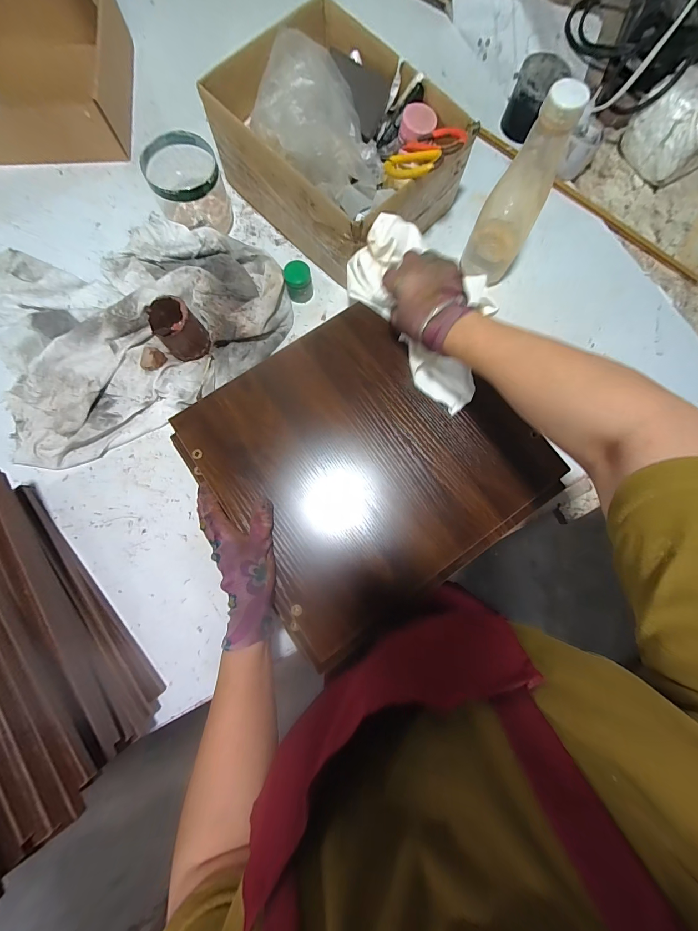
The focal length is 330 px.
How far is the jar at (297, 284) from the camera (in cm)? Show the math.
Endpoints: (295, 260), (301, 303)
True span ≈ 6.9 cm
Span in the image = √((301 - 295)² + (303 - 260)²) = 43 px
Distance from the camera = focal length × true span / span in the image = 330 × 6.9 / 43 = 53.0 cm
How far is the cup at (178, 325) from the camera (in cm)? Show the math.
Endpoints: (153, 300), (201, 358)
True span ≈ 10.6 cm
Span in the image = √((201 - 153)² + (358 - 300)²) = 75 px
Distance from the camera = focal length × true span / span in the image = 330 × 10.6 / 75 = 46.6 cm
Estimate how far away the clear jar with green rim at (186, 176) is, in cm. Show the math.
Endpoints: (183, 130), (218, 232)
True span ≈ 16.7 cm
Span in the image = √((218 - 183)² + (232 - 130)²) = 108 px
Distance from the camera = focal length × true span / span in the image = 330 × 16.7 / 108 = 51.0 cm
